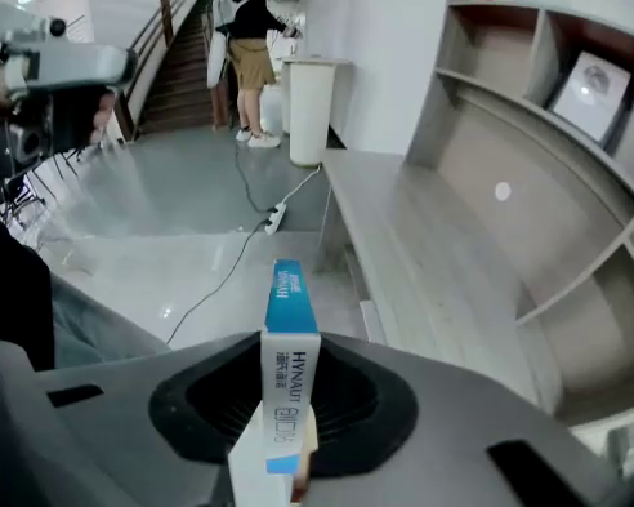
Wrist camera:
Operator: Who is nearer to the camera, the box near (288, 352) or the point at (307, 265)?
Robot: box near (288, 352)
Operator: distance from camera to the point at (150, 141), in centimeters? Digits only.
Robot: 170
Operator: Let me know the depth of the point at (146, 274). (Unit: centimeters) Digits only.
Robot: 99
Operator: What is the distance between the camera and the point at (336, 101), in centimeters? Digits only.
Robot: 156
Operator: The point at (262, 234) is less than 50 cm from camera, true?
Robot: No
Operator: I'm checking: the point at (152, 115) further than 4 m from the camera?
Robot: No
